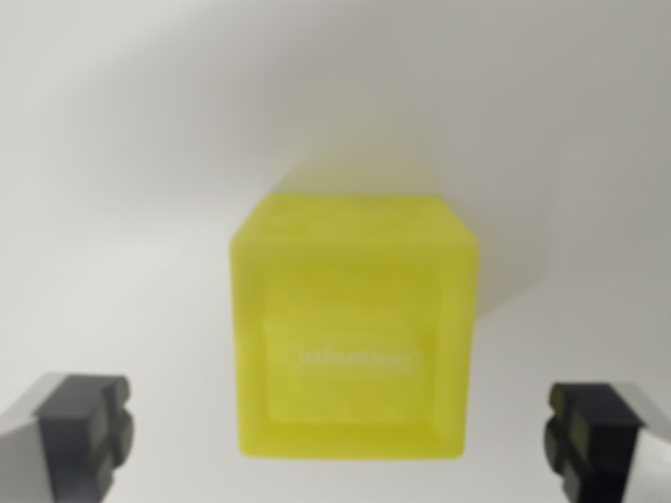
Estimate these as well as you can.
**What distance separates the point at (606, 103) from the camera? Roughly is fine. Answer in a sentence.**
Measured from the camera, the point at (606, 103) is 157 mm away.

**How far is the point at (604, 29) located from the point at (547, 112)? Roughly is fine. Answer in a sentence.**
The estimated distance from the point at (547, 112) to the point at (604, 29) is 26 mm.

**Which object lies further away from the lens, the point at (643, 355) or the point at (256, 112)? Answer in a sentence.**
Of the two, the point at (643, 355) and the point at (256, 112), the farther is the point at (643, 355).

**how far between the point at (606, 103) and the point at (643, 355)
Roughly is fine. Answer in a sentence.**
The vector from the point at (606, 103) to the point at (643, 355) has a length of 86 mm.

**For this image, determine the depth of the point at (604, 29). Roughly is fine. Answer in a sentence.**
The point at (604, 29) appears at a camera distance of 151 mm.

